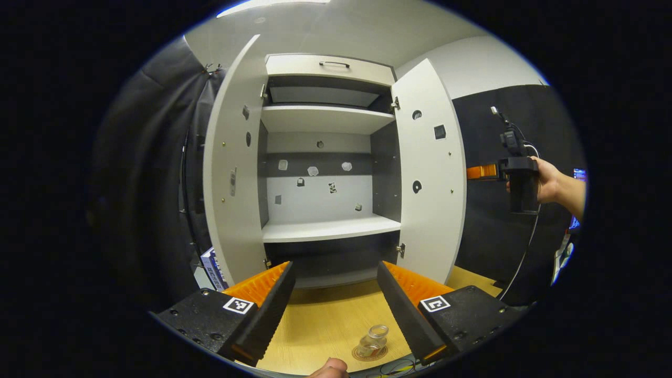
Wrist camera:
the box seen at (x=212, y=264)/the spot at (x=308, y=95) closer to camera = the box seen at (x=212, y=264)
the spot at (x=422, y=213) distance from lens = 434 millimeters
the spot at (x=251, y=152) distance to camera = 367 millimeters
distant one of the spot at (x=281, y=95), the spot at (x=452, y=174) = the spot at (x=281, y=95)
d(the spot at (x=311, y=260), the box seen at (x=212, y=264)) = 414 millimeters
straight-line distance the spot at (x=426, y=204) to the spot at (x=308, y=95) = 671 millimeters
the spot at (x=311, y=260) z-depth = 669 millimeters
